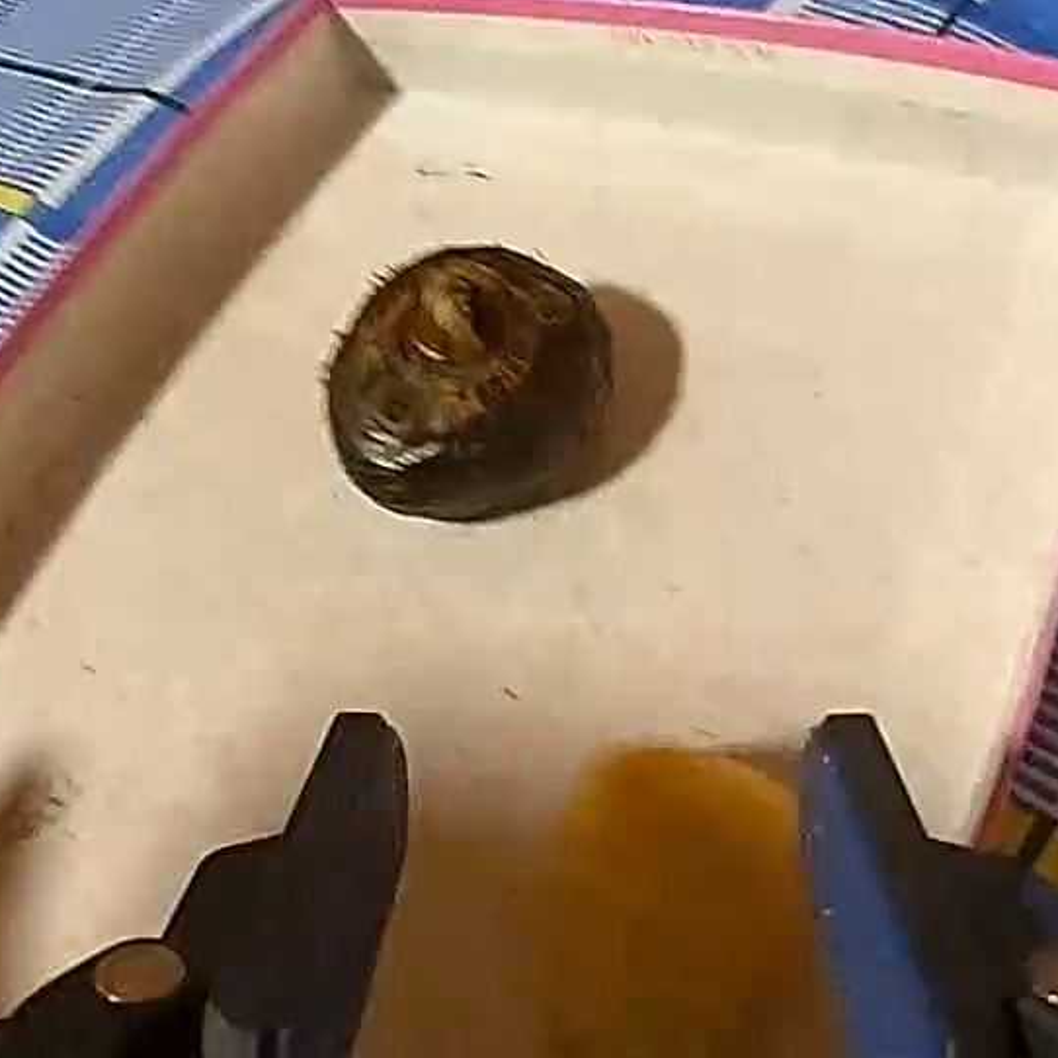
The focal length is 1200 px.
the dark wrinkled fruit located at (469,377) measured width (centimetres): 4.7
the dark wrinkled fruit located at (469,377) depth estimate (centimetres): 18.8
